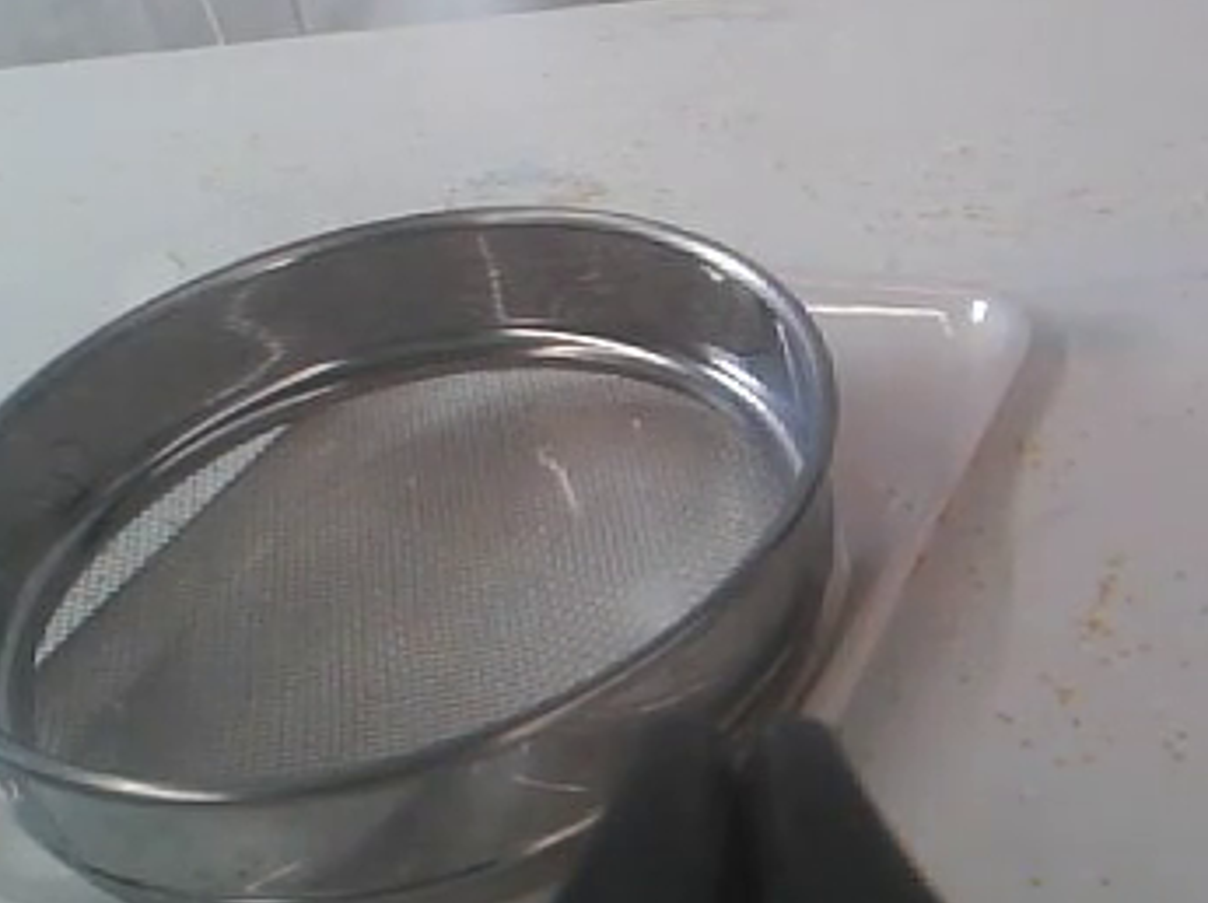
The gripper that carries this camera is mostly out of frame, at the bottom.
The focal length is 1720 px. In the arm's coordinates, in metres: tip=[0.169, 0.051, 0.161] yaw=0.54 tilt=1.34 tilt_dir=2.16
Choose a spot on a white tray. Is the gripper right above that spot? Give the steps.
White tray: pixel (940, 379)
Where the gripper would land: below the picture
Gap right in the picture ≈ 0.032 m
Gap up in the picture ≈ 0.300 m
Picture right, in the arm's axes = (cos(yaw), sin(yaw)) = (cos(0.54), sin(0.54)) = (0.858, 0.514)
Picture up, in the arm's axes = (-sin(yaw), cos(yaw)) = (-0.514, 0.858)
Move = gap right × picture right + gap up × picture up = 0.032 × (0.858, 0.514) + 0.300 × (-0.514, 0.858) = (-0.127, 0.274) m
Target = tip + move = (0.169, 0.051) + (-0.127, 0.274) = (0.042, 0.325) m
Length of the move = √((-0.127)² + 0.274²) = 0.302 m
Lined up (within 0.02 m)? 0.302 ≥ 0.02, so no
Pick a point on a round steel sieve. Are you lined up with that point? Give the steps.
Round steel sieve: pixel (379, 544)
Where the gripper would land: below the picture
Gap right in the picture ≈ -0.114 m
Gap up in the picture ≈ 0.262 m
Picture right, in the arm's axes = (cos(yaw), sin(yaw)) = (cos(0.54), sin(0.54)) = (0.858, 0.514)
Picture up, in the arm's axes = (-sin(yaw), cos(yaw)) = (-0.514, 0.858)
Move = gap right × picture right + gap up × picture up = -0.114 × (0.858, 0.514) + 0.262 × (-0.514, 0.858) = (-0.232, 0.166) m
Target = tip + move = (0.169, 0.051) + (-0.232, 0.166) = (-0.063, 0.217) m
Length of the move = √((-0.232)² + 0.166²) = 0.285 m
Lined up (within 0.02 m)? 0.285 ≥ 0.02, so no
